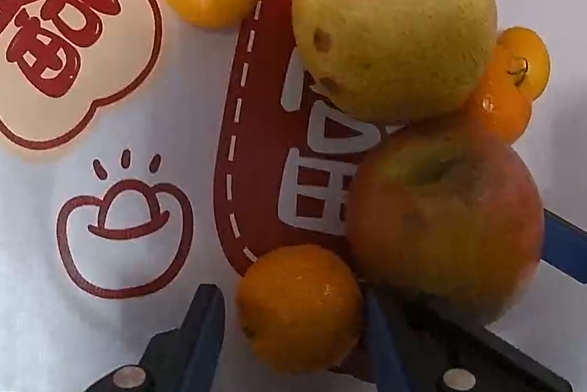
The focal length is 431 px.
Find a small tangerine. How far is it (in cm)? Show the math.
Location: (299, 306)
Edge pixels: (292, 245), (306, 373)
Size in the image = √((306 − 292)² + (373 − 245)²) = 129 px
True size ≈ 3.7 cm
Distance = focal length × true size / size in the image = 431 × 3.7 / 129 = 12.4 cm
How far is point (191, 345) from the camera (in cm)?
8.9
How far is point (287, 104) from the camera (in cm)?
15.4
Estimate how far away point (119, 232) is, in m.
0.13
